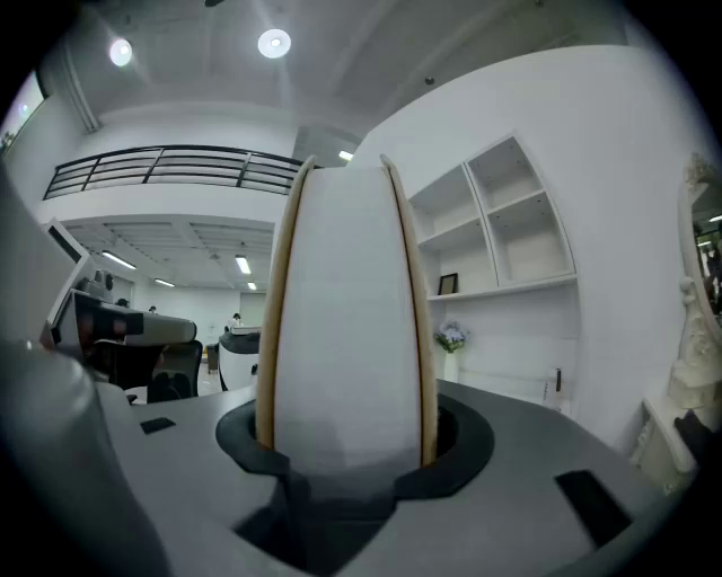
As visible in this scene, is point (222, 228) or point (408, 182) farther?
point (222, 228)

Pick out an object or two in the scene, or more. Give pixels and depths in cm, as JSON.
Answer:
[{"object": "book", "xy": [345, 316], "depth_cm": 6.4}, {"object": "open shelf bays", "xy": [496, 224], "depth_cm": 64.0}]

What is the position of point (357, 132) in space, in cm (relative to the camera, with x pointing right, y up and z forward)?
(-5.7, 326.1, 281.1)

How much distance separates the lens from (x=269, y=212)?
1.903 meters

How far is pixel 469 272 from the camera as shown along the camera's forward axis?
2.841 ft

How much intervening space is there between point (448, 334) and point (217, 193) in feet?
8.874

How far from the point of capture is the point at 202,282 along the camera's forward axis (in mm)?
4305

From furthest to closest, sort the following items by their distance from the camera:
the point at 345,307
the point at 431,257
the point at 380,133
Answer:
the point at 380,133
the point at 431,257
the point at 345,307

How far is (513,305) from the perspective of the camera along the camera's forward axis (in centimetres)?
65.5

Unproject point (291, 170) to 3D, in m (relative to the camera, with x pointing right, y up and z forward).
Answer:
(-1.100, 1.913, 2.326)

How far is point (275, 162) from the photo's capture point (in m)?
2.246

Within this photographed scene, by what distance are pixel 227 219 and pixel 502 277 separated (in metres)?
2.598

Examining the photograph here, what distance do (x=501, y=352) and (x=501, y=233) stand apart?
1.921ft

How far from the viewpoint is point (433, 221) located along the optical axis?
1.076 metres

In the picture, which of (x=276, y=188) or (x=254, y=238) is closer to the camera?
(x=276, y=188)

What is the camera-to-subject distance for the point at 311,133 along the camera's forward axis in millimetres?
2854

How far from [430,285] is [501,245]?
0.436m

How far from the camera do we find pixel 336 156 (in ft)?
11.698
